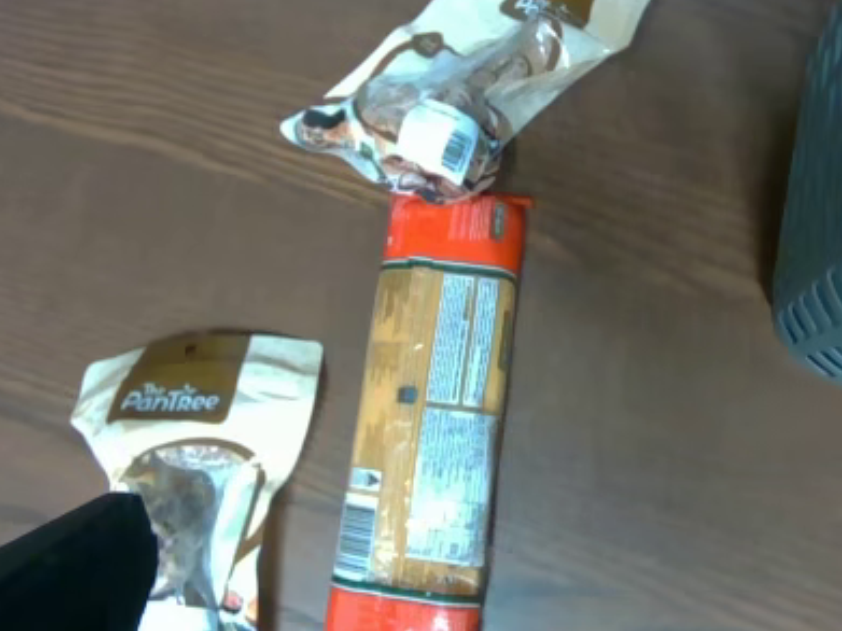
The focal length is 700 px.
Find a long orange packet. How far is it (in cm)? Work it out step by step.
Position in the image: (418, 500)
Endpoints: (359, 427), (496, 445)
Size in pixels = √((496 − 359)² + (445 − 427)²) = 138 px
True size ≈ 7.9 cm
Distance = focal length × true size / size in pixels = 700 × 7.9 / 138 = 40.1 cm
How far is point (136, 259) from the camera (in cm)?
46.1
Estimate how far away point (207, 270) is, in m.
0.456
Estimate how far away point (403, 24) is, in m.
0.494
